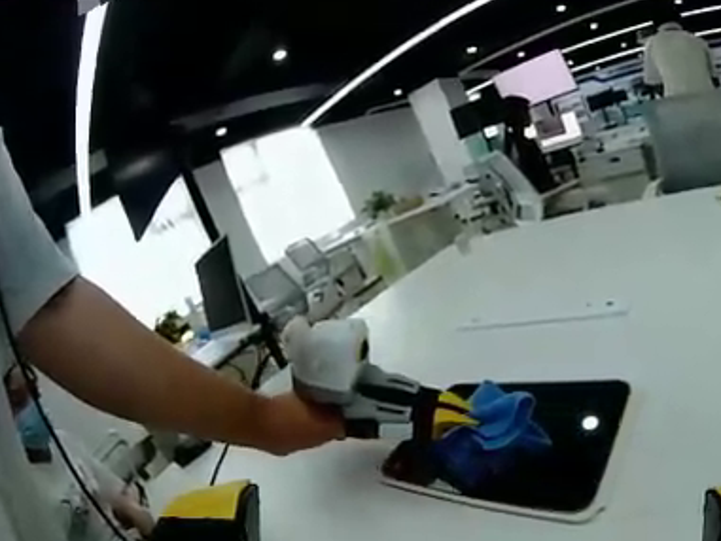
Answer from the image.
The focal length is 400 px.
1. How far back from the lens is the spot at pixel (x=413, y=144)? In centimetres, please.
It's roughly 622 centimeters from the lens.
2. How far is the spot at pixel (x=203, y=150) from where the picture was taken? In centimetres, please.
About 472 centimeters.
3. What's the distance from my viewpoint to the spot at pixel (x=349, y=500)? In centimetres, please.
Looks like 36 centimeters.
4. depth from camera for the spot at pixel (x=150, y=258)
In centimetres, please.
Approximately 399 centimeters.
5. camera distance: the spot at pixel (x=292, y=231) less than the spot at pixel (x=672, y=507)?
Nope
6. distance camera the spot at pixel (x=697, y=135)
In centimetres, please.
Estimated at 106 centimeters.
